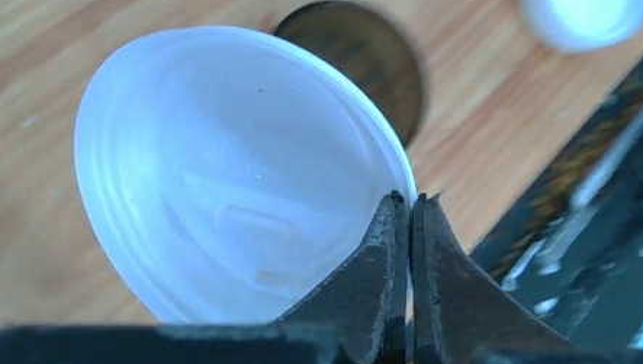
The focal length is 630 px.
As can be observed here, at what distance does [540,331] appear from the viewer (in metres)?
0.076

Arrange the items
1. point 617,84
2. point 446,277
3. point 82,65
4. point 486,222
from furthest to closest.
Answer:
point 617,84 > point 486,222 > point 82,65 > point 446,277

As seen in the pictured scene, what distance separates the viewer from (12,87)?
358 millimetres

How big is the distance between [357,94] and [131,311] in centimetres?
26.6

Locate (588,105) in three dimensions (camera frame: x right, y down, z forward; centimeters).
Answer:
(21.3, -6.1, 47.3)

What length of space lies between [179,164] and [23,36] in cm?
24.0

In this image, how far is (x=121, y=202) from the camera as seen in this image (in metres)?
0.173

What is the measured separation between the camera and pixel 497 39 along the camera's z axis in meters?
0.452

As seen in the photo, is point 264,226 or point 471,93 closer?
point 264,226

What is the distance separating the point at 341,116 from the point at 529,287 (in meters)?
0.343

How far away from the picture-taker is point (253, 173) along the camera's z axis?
0.540 ft

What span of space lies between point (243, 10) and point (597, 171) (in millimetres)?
296

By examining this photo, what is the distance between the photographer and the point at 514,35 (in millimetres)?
457

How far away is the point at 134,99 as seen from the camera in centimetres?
16.3

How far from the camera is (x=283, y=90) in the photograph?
0.150 m

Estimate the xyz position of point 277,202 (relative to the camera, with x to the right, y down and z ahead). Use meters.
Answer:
(-0.010, 0.005, 0.166)

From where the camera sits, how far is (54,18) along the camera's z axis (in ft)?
1.203

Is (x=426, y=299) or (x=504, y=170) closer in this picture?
(x=426, y=299)

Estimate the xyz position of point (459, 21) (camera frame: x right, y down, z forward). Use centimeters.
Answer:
(10.1, -11.8, 44.4)

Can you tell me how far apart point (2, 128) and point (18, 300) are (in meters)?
0.090

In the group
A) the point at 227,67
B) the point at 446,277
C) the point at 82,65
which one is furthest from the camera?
the point at 82,65

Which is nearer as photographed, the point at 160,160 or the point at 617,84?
the point at 160,160

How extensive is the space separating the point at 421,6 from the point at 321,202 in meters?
0.311
